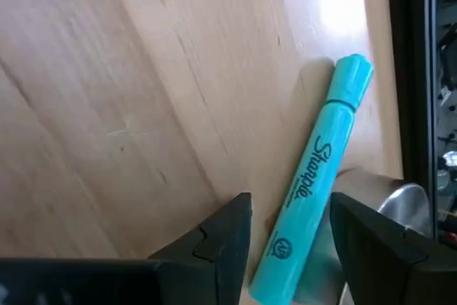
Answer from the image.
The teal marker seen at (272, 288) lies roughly 0.034 m from the fingertips.
